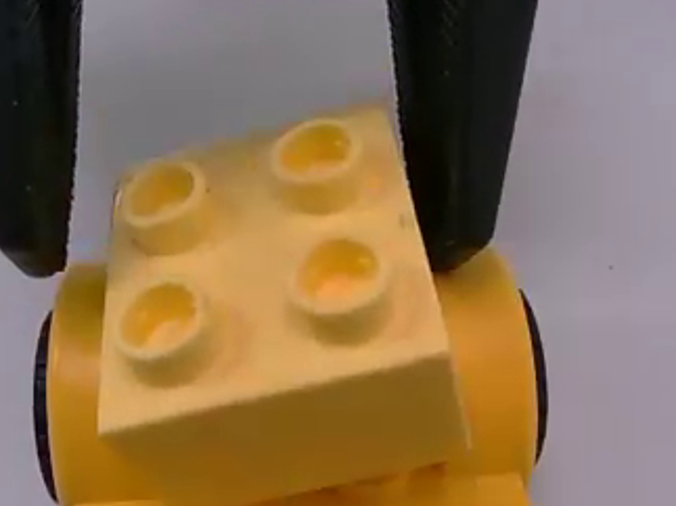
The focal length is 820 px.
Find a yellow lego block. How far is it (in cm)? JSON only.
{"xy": [279, 366], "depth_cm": 7.4}
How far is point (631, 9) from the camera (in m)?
0.20
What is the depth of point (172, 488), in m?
0.08
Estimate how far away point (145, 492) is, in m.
0.09
